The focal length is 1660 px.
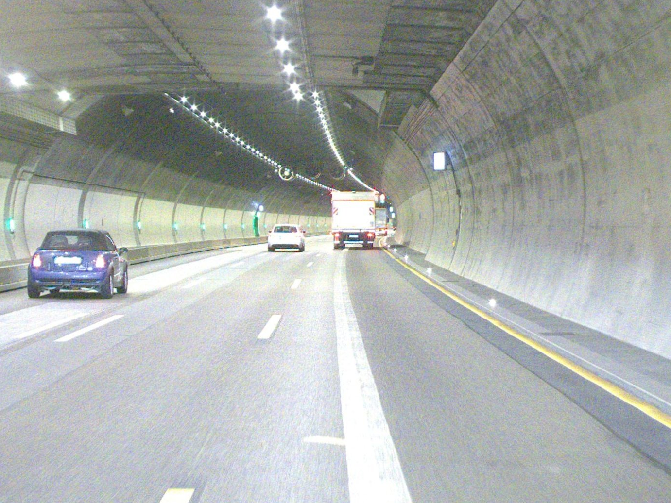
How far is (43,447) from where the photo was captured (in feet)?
37.6

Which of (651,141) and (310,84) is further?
(310,84)

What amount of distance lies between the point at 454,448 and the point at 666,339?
290 inches

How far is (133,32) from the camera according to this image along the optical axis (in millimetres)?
32770

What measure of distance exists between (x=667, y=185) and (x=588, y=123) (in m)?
5.36

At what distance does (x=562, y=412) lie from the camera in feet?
45.4

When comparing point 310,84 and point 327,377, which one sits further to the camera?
point 310,84

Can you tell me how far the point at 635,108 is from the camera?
20904 millimetres

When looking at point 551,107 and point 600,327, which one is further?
point 551,107

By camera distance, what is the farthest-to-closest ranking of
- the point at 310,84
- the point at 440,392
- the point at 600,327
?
the point at 310,84, the point at 600,327, the point at 440,392

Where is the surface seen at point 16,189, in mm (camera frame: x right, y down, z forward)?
(-11372, -2217, 59578)

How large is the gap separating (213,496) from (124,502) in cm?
50

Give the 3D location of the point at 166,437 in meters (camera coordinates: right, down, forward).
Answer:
(-1.23, 1.35, 12.16)

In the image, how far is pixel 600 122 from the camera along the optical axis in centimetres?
2388

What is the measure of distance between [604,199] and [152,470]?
1512 cm

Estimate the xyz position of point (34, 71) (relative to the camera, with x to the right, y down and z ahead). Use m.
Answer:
(-7.11, -4.22, 39.42)

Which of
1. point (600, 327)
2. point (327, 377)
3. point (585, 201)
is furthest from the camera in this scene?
point (585, 201)

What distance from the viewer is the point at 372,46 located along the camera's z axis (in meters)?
33.9

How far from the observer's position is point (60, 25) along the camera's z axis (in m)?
31.4

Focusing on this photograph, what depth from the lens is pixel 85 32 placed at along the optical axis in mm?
32583

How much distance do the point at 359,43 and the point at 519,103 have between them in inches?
152

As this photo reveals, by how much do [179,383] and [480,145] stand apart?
2758 centimetres

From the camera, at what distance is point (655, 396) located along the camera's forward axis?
47.3ft
